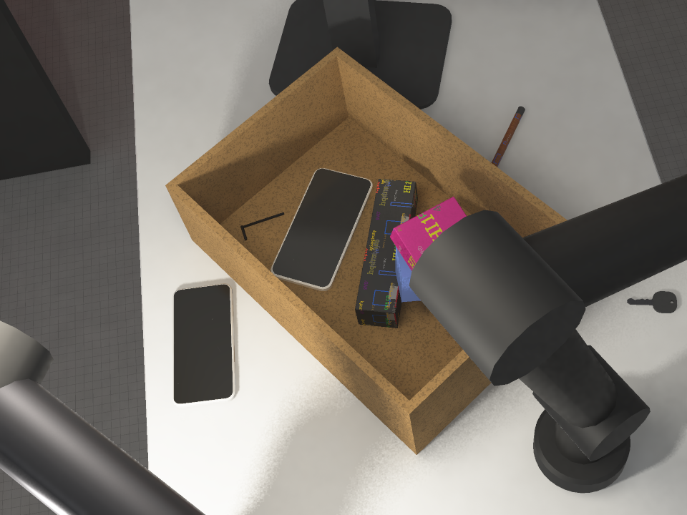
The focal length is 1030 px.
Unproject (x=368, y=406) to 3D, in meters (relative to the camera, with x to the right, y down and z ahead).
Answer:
(0.026, 0.159, 1.097)

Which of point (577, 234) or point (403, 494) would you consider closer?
point (577, 234)

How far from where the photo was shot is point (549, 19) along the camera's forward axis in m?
1.337

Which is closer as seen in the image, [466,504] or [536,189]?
[466,504]

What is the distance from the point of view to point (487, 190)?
1.126 metres

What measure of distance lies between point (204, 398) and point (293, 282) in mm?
168

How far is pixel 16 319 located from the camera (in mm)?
2302

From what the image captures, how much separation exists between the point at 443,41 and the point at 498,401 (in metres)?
0.492

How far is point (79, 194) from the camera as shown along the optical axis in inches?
96.43

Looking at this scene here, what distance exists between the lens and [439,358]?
1120 mm

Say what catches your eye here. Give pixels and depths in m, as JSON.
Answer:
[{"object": "phone", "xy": [203, 346], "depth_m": 1.156}, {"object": "monitor", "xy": [382, 51], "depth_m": 1.331}]

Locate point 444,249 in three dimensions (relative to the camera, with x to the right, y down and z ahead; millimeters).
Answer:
(59, -5, 601)

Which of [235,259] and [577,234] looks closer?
[577,234]

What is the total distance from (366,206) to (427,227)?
0.181 m

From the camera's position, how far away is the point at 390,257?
114.3cm

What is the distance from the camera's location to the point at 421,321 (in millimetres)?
1144

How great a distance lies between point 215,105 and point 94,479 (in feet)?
2.751

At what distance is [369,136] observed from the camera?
1.276 meters
